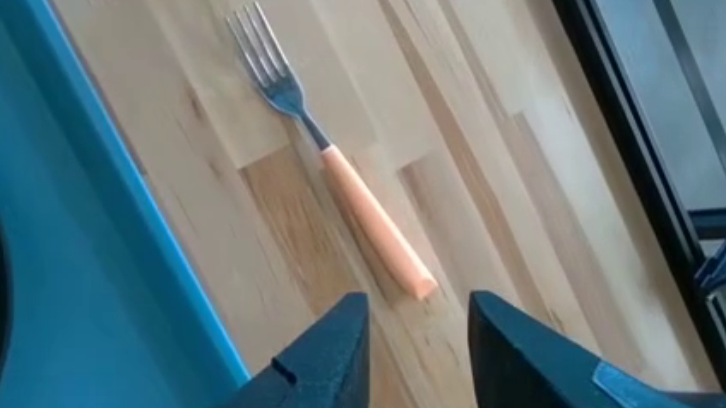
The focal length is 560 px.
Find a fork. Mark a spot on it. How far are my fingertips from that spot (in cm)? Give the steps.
Where the fingertips would meet: pixel (426, 314), depth ≈ 10.9 cm
Fork: pixel (257, 45), depth ≈ 33.3 cm
Forward = object depth - fingertip depth = 33.3 - 10.9 = 22.4 cm
Right of the fingertips ≈ -7.9 cm
Down from the fingertips ≈ -12.3 cm
Distance = sqrt(forward^2 + right^2 + down^2) = sqrt(22.4^2 + (-7.9)^2 + (-12.3)^2) = 26.7 cm
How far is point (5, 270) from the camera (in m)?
0.249
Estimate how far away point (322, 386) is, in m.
0.067
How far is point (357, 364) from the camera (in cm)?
7.8
